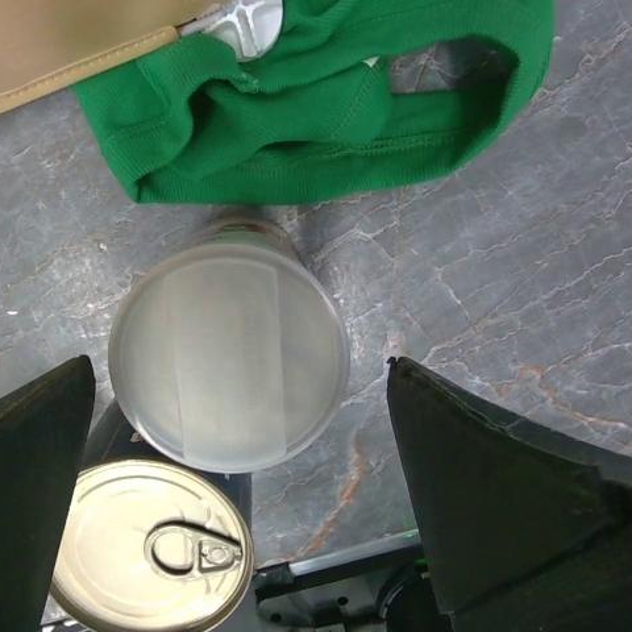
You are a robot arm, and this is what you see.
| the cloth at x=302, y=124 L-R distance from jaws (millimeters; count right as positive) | +25 |
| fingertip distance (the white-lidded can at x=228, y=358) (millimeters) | 14 |
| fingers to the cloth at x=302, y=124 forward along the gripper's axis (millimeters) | 106 |
